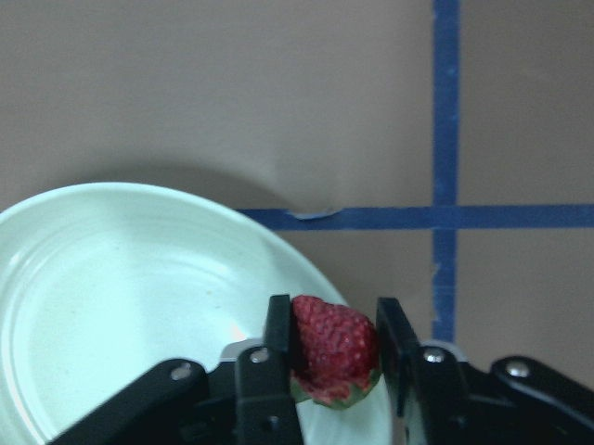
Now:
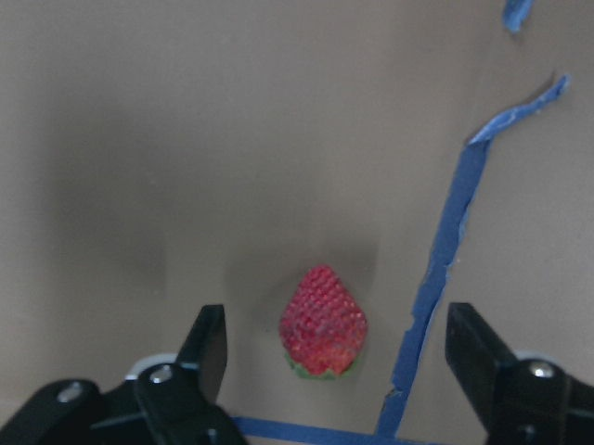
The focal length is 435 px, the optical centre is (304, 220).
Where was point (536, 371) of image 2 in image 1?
on the gripper
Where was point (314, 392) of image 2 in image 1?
out of view
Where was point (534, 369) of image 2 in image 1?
on the gripper
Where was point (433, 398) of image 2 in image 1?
out of view
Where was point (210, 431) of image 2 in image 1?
on the gripper
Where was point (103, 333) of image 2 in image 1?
out of view
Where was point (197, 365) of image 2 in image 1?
on the gripper
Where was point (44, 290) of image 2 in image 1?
out of view
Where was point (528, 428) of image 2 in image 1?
on the gripper
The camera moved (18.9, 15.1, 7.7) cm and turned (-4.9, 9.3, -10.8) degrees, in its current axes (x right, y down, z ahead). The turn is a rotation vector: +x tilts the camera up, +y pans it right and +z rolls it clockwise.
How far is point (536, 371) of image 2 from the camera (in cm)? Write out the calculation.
In image 1: it moves with the camera, so can't triangulate
Estimated depth ≈ 10.5 cm
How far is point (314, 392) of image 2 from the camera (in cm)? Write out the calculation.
In image 1: out of view, so can't triangulate
Estimated depth ≈ 18.3 cm
